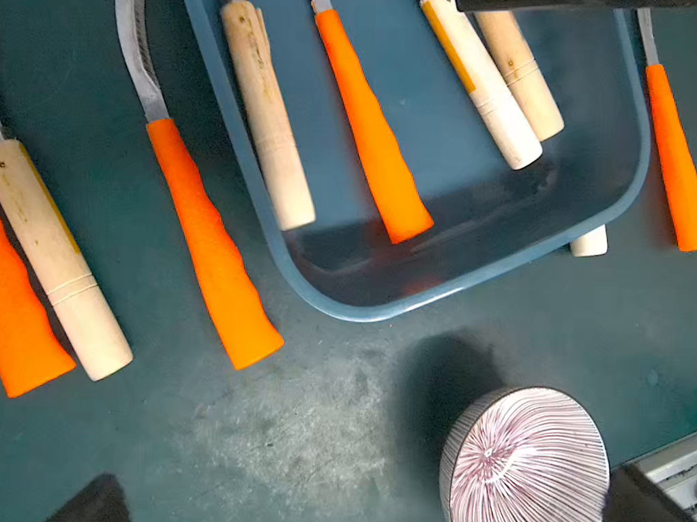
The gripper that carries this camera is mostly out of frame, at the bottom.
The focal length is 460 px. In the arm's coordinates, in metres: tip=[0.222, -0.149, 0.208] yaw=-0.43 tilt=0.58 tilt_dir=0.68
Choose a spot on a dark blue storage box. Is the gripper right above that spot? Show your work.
Dark blue storage box: pixel (408, 299)
Spot straight below the gripper: (261, 360)
Offset right in the image ≈ 0.069 m
Offset up in the image ≈ 0.035 m
Image right, in the arm's axes = (cos(yaw), sin(yaw)) = (cos(-0.43), sin(-0.43)) = (0.909, -0.417)
Image up, in the arm's axes = (-sin(yaw), cos(yaw)) = (0.417, 0.909)
Move = offset right * image right + offset up * image up = 0.069 * (0.909, -0.417) + 0.035 * (0.417, 0.909) = (0.077, 0.003) m
Goal = tip + move = (0.222, -0.149) + (0.077, 0.003) = (0.299, -0.146) m
Length of the move = sqrt(0.077^2 + 0.003^2) = 0.077 m
Lined up (within 0.02 m)? 0.077 >= 0.02, so no
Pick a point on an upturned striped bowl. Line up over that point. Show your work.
Upturned striped bowl: pixel (521, 483)
Spot straight below the gripper: (261, 360)
Offset right in the image ≈ 0.180 m
Offset up in the image ≈ -0.089 m
Image right, in the arm's axes = (cos(yaw), sin(yaw)) = (cos(-0.43), sin(-0.43)) = (0.909, -0.417)
Image up, in the arm's axes = (-sin(yaw), cos(yaw)) = (0.417, 0.909)
Move = offset right * image right + offset up * image up = 0.180 * (0.909, -0.417) + (-0.089) * (0.417, 0.909) = (0.127, -0.156) m
Goal = tip + move = (0.222, -0.149) + (0.127, -0.156) = (0.349, -0.305) m
Length of the move = sqrt(0.127^2 + (-0.156)^2) = 0.201 m
Already lined up (within 0.02 m)? 0.201 >= 0.02, so no
